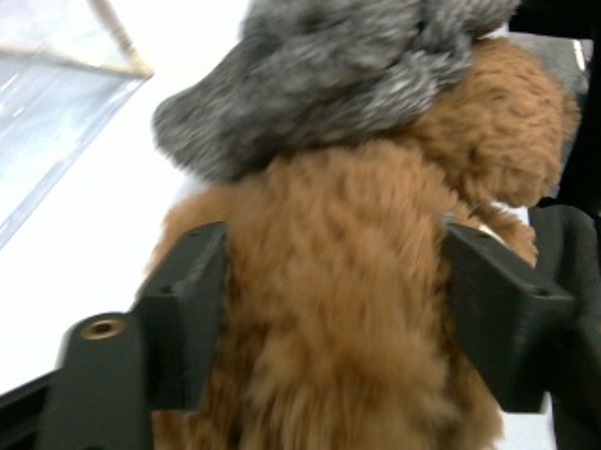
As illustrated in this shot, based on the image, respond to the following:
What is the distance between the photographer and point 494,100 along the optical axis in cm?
14.1

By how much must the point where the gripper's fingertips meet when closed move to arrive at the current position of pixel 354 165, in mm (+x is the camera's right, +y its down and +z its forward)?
(8, -25, 17)

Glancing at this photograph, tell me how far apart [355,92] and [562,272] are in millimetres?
296

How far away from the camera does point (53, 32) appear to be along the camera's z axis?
1.212 feet

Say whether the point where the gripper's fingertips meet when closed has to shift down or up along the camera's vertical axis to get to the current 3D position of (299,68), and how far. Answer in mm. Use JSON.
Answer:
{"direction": "up", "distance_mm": 57}

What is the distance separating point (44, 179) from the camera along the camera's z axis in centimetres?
26.8

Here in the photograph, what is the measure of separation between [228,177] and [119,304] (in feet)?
0.376

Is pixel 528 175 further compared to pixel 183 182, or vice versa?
pixel 183 182

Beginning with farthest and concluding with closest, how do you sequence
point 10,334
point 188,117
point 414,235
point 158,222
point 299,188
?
point 158,222 > point 10,334 > point 188,117 > point 299,188 > point 414,235

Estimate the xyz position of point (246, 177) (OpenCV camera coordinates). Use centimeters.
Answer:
(-1.9, -1.7, 14.4)

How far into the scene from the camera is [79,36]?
1.195ft

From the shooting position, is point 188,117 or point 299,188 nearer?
point 299,188

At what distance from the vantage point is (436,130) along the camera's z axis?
5.45 inches

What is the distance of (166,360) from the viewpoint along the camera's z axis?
69 mm

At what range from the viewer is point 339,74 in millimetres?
127

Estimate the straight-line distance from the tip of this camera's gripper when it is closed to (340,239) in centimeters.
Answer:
0.3

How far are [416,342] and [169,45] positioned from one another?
35.8 cm

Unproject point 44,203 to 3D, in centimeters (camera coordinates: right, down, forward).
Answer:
(-16.4, -1.4, 25.6)

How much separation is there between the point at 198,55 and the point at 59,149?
14.0 cm

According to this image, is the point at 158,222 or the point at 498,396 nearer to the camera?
the point at 498,396

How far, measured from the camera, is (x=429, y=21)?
0.134 metres

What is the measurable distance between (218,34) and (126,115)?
4.93 inches

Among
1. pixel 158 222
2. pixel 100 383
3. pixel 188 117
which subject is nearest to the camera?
pixel 100 383

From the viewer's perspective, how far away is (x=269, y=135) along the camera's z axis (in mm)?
138

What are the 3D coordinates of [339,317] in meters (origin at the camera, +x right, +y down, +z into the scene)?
(0.008, 0.019, 0.085)

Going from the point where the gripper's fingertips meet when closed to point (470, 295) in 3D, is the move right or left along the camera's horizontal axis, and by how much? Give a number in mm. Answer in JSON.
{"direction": "right", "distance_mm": 26}

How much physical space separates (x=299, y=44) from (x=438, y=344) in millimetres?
101
